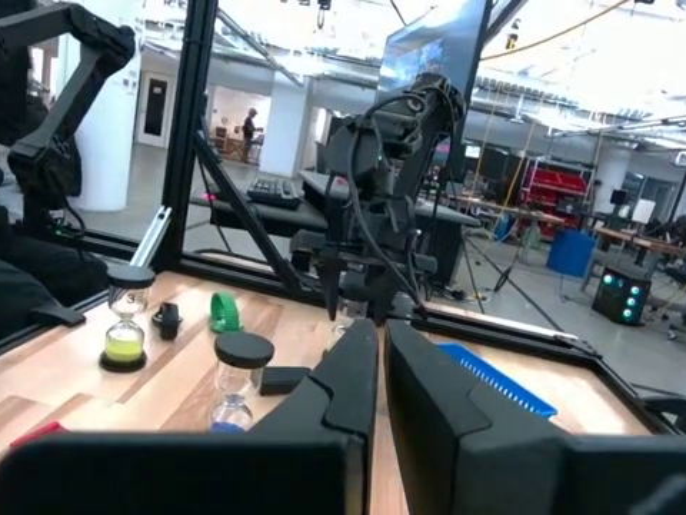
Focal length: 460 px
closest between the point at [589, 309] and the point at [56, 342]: the point at [56, 342]
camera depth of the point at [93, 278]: 71.6 cm
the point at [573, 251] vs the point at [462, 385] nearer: the point at [462, 385]
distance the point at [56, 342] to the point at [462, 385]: 52.9 cm
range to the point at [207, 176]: 76.9 cm
